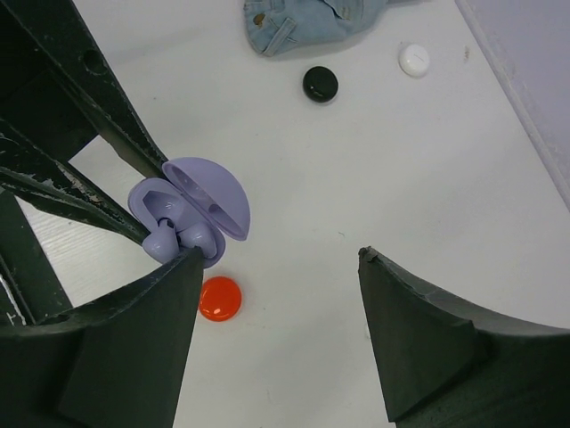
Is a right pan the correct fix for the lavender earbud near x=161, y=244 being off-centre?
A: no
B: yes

A: no

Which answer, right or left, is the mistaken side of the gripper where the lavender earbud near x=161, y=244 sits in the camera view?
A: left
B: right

B: right

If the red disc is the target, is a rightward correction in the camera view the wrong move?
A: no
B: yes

B: yes

